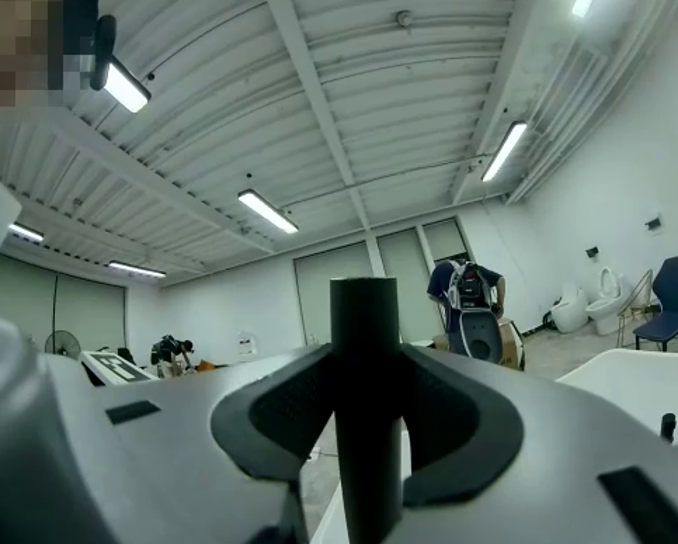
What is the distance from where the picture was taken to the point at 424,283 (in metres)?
3.599

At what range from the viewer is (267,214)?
8.012 feet

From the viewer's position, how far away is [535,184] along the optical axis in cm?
256.3

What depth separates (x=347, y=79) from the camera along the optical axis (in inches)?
49.22

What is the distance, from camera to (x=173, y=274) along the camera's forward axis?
15.090 feet

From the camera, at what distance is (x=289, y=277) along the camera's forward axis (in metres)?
4.209

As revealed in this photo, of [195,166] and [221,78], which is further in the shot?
[195,166]

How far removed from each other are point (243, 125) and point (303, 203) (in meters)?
1.475

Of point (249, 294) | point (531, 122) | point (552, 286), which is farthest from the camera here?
point (249, 294)

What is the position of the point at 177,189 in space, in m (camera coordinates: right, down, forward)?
(-1.868, -0.876, 2.040)

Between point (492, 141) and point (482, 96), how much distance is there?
0.868 meters

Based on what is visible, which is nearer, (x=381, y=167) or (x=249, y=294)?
(x=381, y=167)

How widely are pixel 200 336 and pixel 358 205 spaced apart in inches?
178.43

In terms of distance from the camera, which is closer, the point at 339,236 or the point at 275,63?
the point at 275,63

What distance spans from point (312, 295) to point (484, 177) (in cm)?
356.2

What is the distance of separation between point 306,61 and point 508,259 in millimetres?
4117

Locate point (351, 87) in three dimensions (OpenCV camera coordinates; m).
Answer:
(0.057, -1.468, 1.330)

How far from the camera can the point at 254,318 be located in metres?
4.218

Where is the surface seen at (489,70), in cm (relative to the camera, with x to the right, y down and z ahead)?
(129.0, -177.5, 108.4)

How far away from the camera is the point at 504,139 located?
1.632 metres

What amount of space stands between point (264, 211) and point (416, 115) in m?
1.958

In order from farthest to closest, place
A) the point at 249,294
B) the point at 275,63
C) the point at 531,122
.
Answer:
1. the point at 249,294
2. the point at 531,122
3. the point at 275,63

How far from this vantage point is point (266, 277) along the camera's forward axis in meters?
4.343
